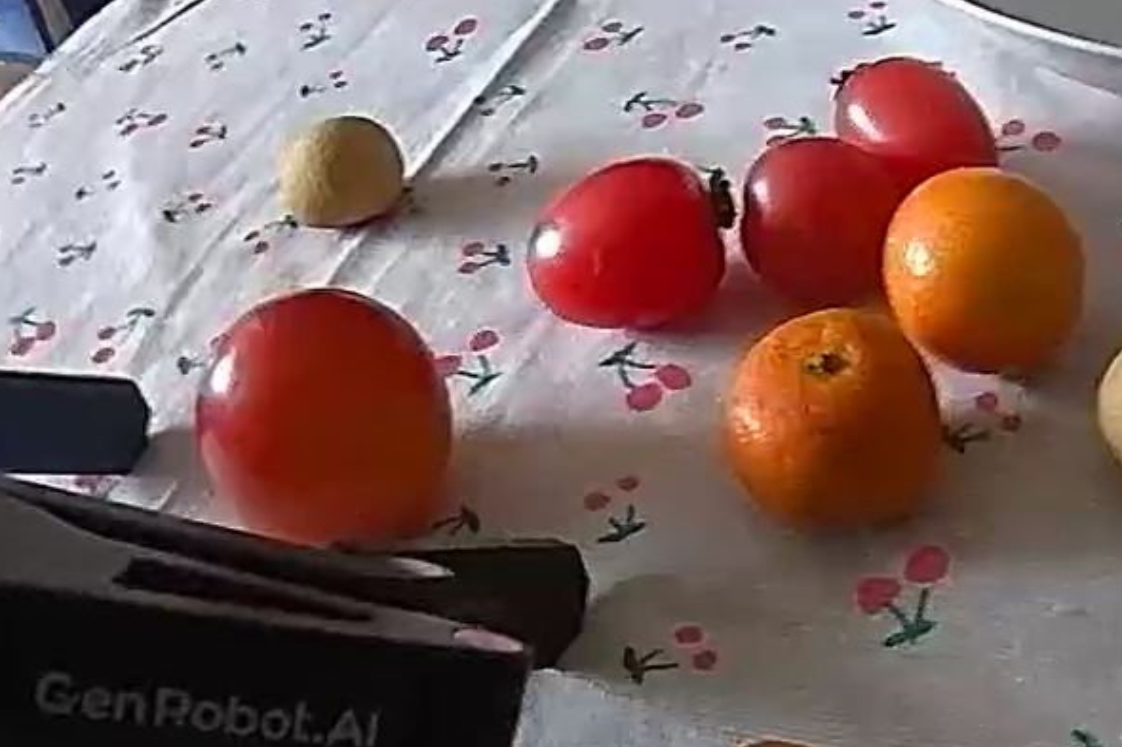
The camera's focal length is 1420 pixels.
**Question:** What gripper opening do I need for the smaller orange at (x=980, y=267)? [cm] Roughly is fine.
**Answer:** Around 3 cm, I'd say.

